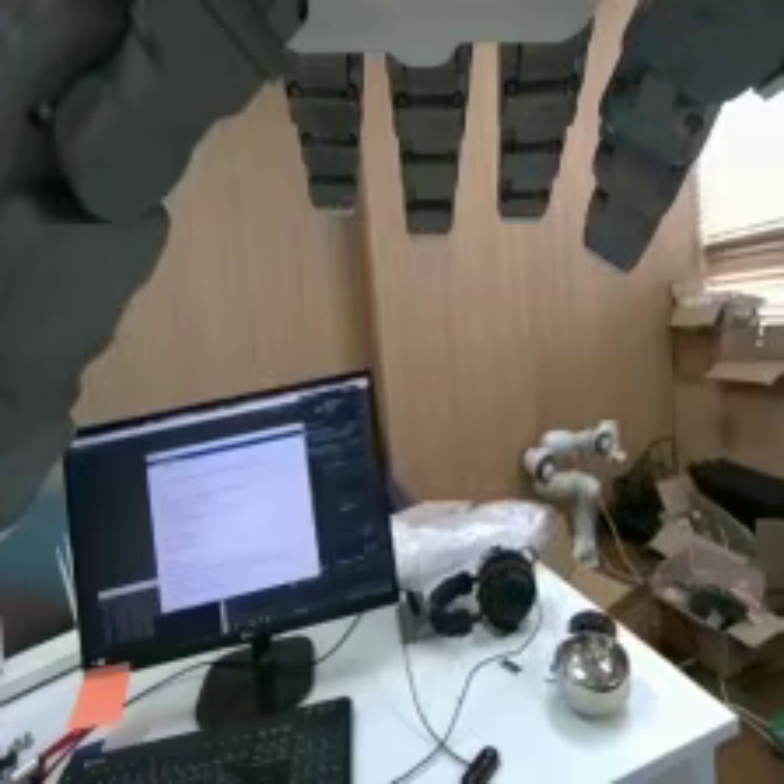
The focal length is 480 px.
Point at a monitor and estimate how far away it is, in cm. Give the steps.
Position in the image: (257, 519)
Opposite edges: (75, 577), (391, 537)
Span in pixels = √((391 - 75)² + (577 - 537)²) = 319 px
Real span ≈ 54.4 cm
Distance from the camera = focal length · real span / span in pixels = 480 · 54.4 / 319 = 81.9 cm
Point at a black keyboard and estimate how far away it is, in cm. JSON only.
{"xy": [313, 743], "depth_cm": 70.7}
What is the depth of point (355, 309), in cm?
263.7
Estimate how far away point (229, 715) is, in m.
0.79
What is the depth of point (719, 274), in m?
3.12
